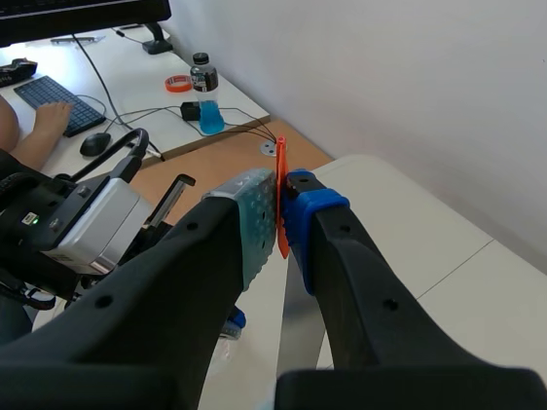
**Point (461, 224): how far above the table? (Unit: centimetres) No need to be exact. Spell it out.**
zero centimetres

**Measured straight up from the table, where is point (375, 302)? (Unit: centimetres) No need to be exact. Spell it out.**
thirty-five centimetres

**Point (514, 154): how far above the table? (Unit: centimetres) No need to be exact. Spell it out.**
five centimetres

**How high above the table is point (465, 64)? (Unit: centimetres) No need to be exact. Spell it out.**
sixteen centimetres

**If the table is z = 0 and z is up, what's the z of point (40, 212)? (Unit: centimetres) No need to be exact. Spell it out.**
twenty-four centimetres

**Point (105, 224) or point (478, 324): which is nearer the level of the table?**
point (478, 324)

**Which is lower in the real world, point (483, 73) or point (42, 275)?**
point (483, 73)

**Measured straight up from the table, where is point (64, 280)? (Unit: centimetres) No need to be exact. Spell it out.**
twenty-one centimetres

